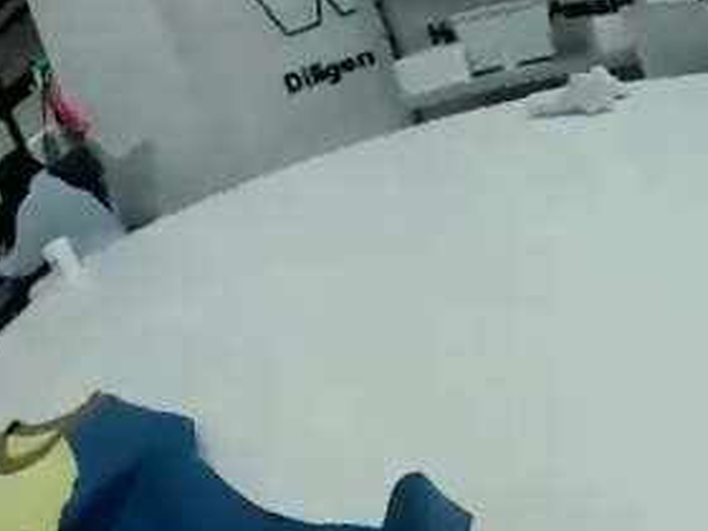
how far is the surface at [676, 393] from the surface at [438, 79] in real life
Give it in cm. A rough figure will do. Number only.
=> 192
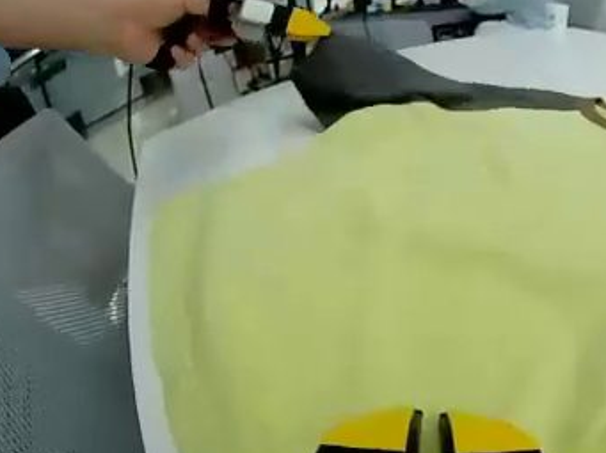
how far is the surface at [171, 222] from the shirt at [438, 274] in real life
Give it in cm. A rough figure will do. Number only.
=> 23
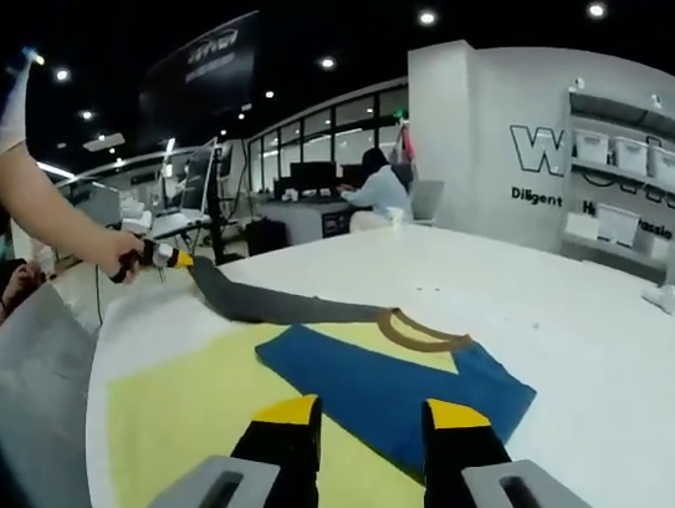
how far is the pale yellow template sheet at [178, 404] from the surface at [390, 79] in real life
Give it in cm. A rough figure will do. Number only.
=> 410
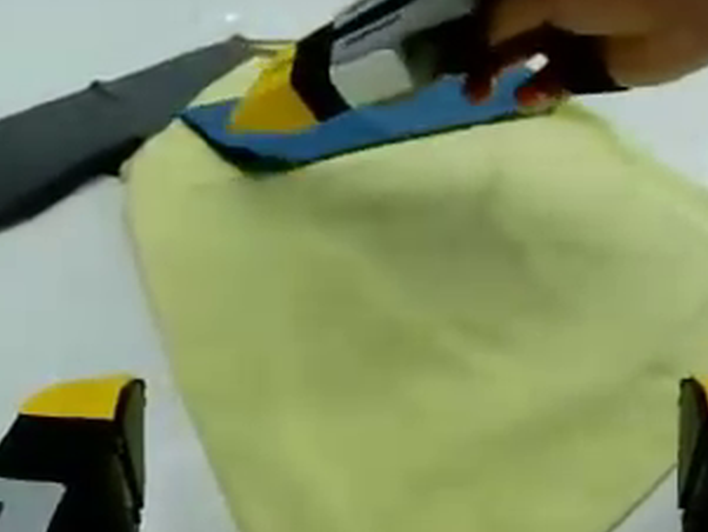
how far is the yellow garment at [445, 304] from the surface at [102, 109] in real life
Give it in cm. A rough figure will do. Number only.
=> 25
